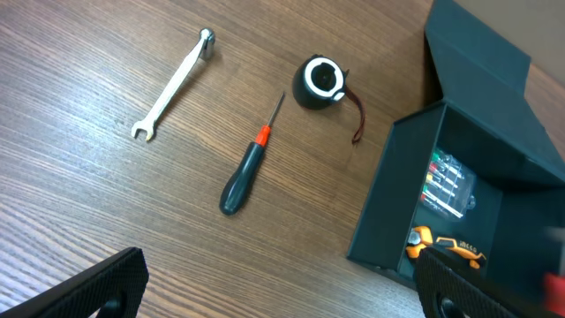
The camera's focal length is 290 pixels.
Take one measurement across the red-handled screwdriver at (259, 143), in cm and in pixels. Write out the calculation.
True size ≈ 14.8 cm
Opposite edges: (225, 214), (284, 94)
Size in pixels = √((284 − 225)² + (214 − 94)²) = 134 px
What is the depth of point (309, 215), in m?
0.312
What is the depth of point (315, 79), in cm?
30.8
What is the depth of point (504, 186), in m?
0.383
